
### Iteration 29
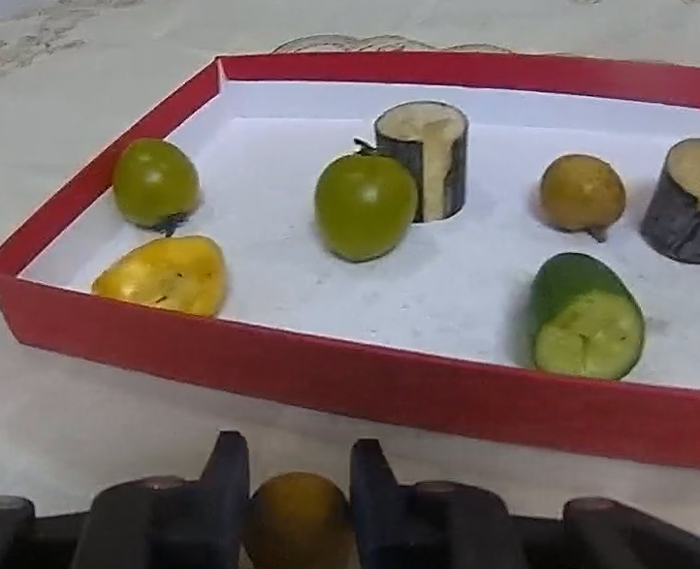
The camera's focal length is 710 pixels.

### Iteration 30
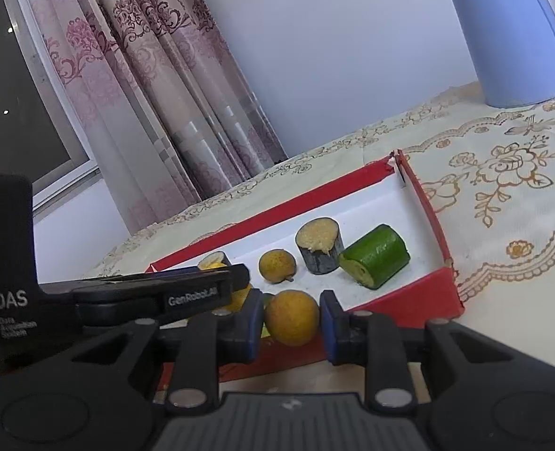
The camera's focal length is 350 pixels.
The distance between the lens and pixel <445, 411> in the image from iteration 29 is 17.9 cm.
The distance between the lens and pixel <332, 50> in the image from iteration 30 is 108.4 cm.
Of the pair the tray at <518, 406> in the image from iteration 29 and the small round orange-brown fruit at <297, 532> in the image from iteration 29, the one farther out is the tray.
